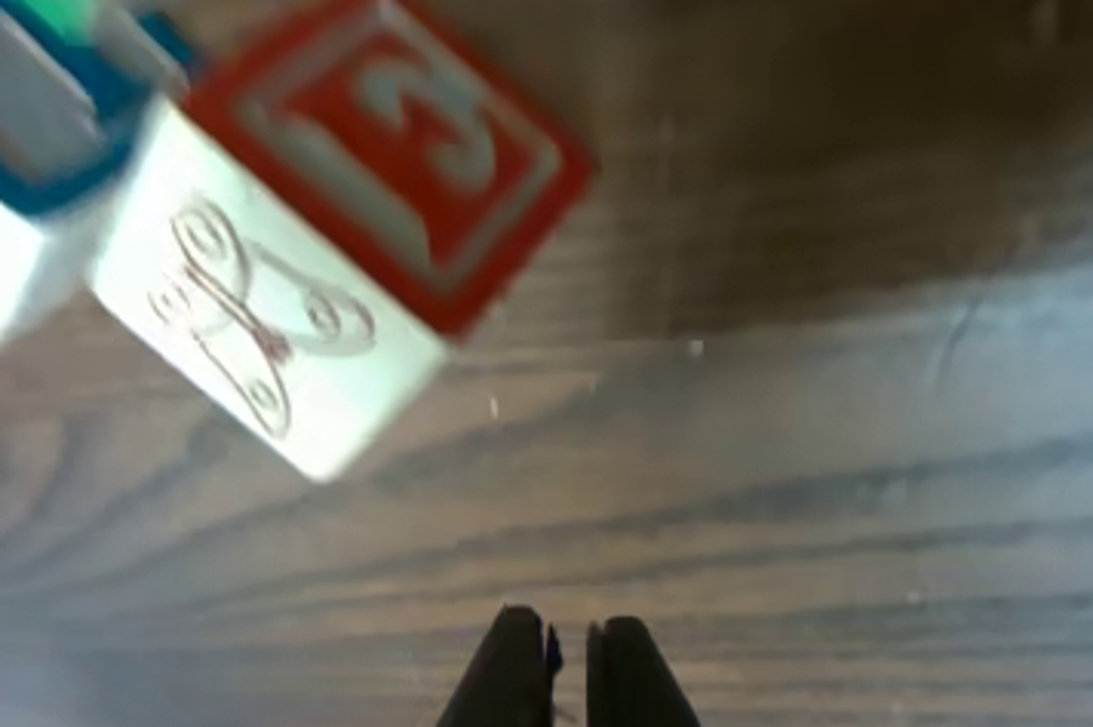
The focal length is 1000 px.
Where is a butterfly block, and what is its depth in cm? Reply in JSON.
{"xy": [354, 185], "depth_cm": 8.1}
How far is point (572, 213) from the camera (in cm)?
10.4
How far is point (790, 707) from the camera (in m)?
0.14
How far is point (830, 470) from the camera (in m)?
0.11
